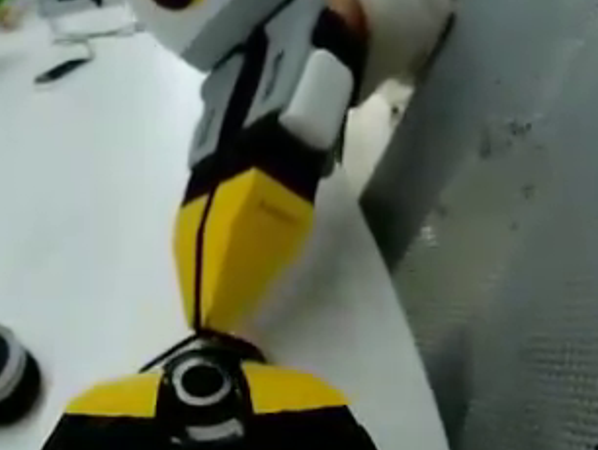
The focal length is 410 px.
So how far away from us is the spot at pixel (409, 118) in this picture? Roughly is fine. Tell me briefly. The depth of the spot at pixel (409, 118) is 24 centimeters.
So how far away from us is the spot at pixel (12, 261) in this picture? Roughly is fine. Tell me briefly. The depth of the spot at pixel (12, 261) is 18 centimeters.
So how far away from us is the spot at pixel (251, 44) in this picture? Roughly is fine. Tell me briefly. The depth of the spot at pixel (251, 44) is 17 centimeters.
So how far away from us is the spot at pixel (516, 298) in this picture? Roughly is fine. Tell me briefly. The depth of the spot at pixel (516, 298) is 17 centimeters.
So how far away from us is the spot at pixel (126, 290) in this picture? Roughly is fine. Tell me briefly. The depth of the spot at pixel (126, 290) is 18 centimeters.
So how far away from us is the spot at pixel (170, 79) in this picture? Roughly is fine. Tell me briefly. The depth of the spot at pixel (170, 79) is 46 centimeters.
